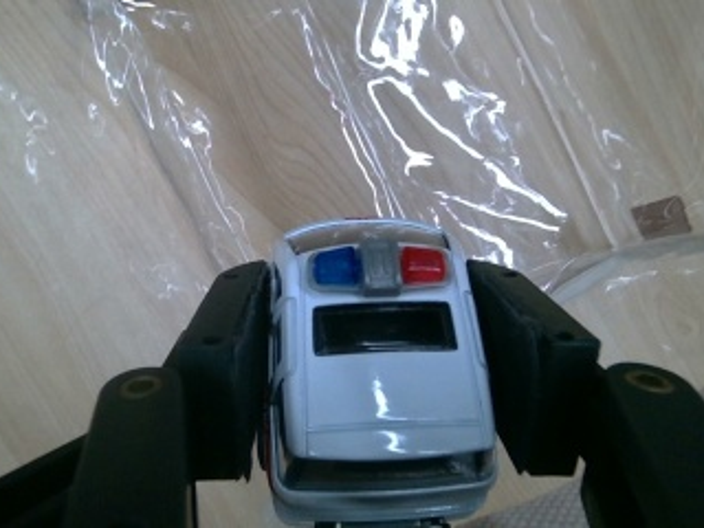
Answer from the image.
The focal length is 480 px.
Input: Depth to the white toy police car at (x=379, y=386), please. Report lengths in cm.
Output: Depth: 7.6 cm.
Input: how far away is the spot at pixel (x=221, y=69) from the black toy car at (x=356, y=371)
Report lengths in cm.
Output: I can't answer that: there isn't a black toy car in the photo.
